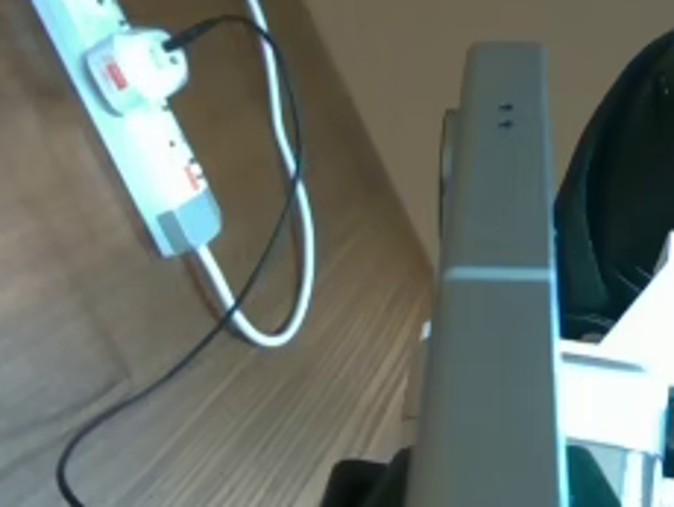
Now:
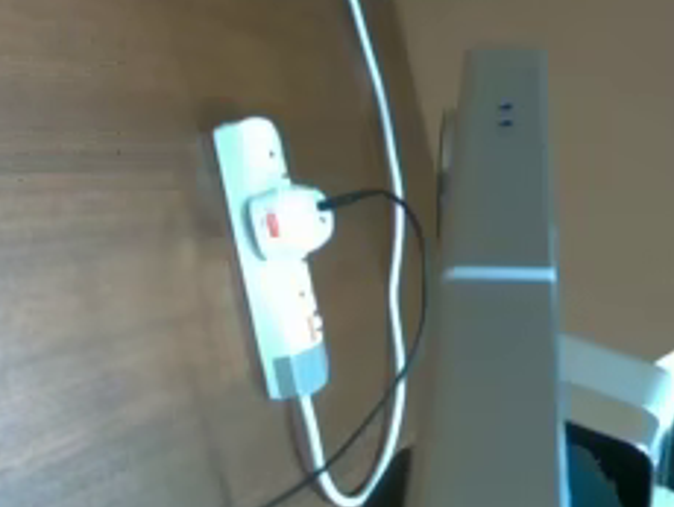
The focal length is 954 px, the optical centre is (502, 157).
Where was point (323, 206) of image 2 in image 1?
[170, 46]
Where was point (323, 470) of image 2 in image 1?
[235, 308]
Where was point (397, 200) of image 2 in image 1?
[260, 31]
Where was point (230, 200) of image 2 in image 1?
[64, 59]
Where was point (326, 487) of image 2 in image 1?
[243, 327]
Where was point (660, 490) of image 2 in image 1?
hidden
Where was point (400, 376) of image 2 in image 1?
[303, 208]
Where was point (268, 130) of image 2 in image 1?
out of view
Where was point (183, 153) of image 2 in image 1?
out of view
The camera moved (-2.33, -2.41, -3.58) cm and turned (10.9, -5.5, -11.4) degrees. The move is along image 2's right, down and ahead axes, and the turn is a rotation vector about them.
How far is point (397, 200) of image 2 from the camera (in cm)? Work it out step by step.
Same point in image 1: (260, 31)
Lens distortion: small
With the camera's turn undone = (260, 31) rotated by (-10.9, 5.5, 11.4) degrees = (368, 178)
Shift in x = 368 - 397 = -29 px
Pixels from centre = 368 - 502 = -134 px
Depth = (focal length * move right - pixels from centre * move ahead) / shift = (954 * (-2.33) - (-134) * (-3.58)) / (-29) = (-2222.82 - 479.72) / (-29) = -2702.54 / (-29) = 93.2 cm
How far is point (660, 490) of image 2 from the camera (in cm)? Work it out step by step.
Same point in image 1: hidden, so can't triangulate
Depth by eye: about 21.3 cm
